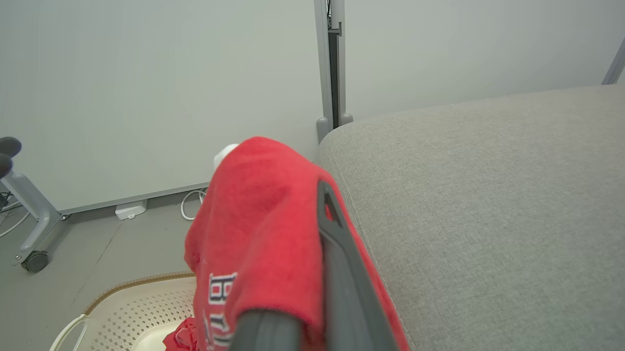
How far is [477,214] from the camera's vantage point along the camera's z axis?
0.827ft

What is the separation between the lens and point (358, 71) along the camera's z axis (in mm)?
723

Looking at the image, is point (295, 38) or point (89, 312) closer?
point (89, 312)

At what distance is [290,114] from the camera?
0.76 metres

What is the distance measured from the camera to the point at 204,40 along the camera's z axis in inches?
24.12

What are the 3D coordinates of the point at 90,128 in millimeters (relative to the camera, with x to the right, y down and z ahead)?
(-623, -133, 679)

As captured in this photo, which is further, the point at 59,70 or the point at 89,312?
the point at 59,70

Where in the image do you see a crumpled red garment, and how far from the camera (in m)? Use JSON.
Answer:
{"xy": [179, 342], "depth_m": 0.425}

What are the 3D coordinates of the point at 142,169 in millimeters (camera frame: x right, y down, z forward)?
(-540, -18, 780)

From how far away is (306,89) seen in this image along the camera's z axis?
728 mm

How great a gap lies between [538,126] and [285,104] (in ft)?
1.93

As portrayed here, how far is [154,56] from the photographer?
0.61 m

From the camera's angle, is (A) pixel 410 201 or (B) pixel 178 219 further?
(B) pixel 178 219

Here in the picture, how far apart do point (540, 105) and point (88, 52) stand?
38.85 inches

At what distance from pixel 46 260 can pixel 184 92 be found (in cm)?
68.2

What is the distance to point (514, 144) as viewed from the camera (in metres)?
0.34

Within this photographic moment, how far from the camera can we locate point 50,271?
0.70 m

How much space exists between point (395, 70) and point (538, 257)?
66.1 centimetres
